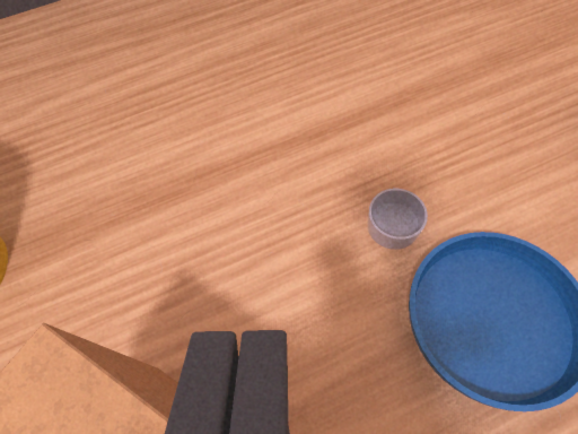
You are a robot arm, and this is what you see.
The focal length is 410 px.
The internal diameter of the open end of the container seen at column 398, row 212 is 0.037 m.
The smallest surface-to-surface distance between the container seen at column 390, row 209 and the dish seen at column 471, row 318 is 0.014 m.
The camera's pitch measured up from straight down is 28°.
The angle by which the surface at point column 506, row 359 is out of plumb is 90°.
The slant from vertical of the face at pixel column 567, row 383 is 11°.
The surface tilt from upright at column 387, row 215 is 90°.
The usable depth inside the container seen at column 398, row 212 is 0.017 m.
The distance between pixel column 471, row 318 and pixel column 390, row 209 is 0.092 m.
